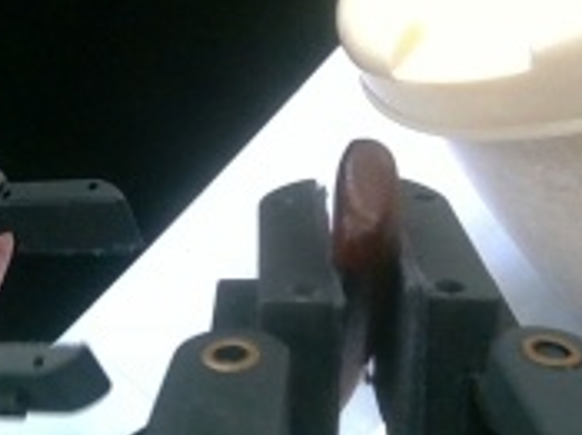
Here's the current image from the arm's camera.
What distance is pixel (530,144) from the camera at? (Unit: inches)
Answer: 7.0in
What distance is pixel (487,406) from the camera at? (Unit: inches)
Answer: 2.9in
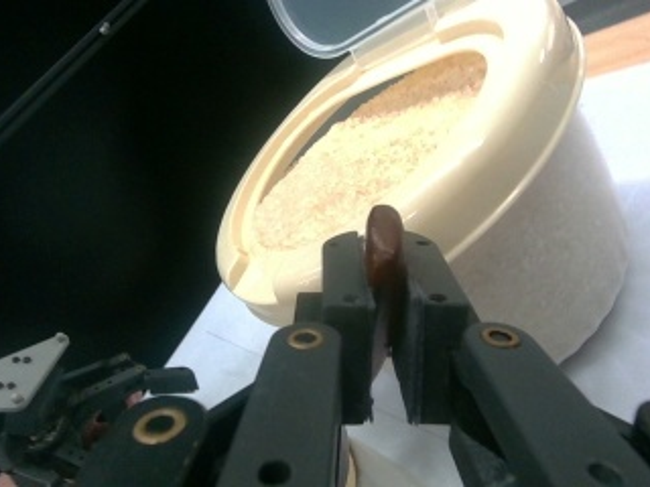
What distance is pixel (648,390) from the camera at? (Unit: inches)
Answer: 7.6in
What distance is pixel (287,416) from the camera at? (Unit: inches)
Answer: 2.2in
